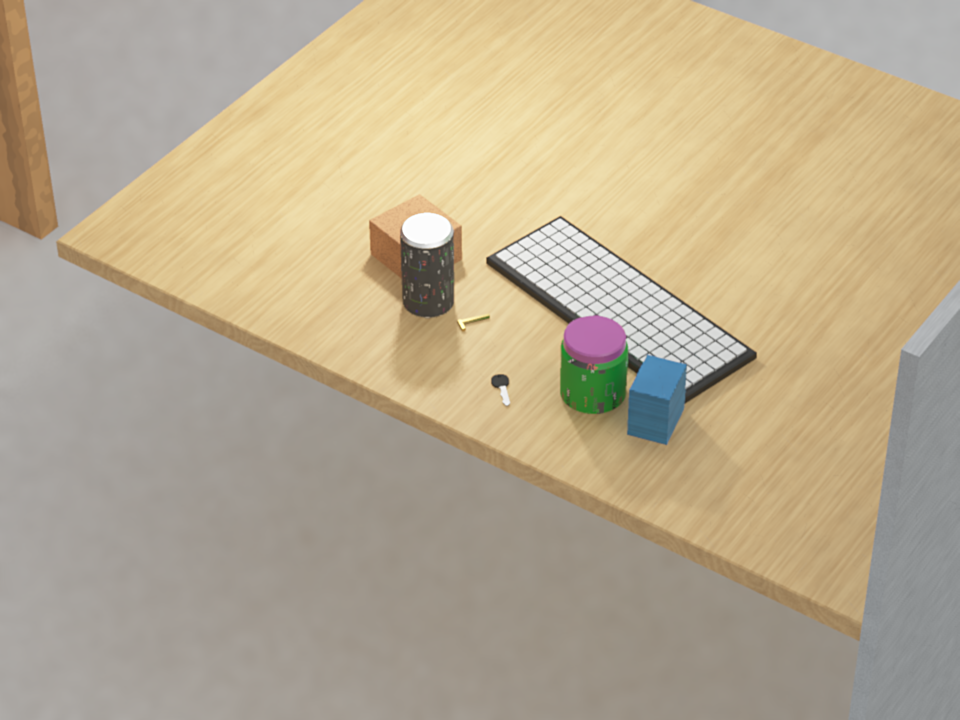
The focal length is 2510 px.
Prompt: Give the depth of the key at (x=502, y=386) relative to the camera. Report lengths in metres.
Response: 3.06 m

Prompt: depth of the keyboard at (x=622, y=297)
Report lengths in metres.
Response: 3.16 m

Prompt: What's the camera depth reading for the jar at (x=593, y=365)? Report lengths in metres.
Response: 2.97 m

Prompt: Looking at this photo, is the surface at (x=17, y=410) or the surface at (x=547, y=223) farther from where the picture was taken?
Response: The surface at (x=17, y=410)

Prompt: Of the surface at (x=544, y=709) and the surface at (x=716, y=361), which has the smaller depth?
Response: The surface at (x=716, y=361)

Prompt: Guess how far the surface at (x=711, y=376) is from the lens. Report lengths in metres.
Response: 3.05 m

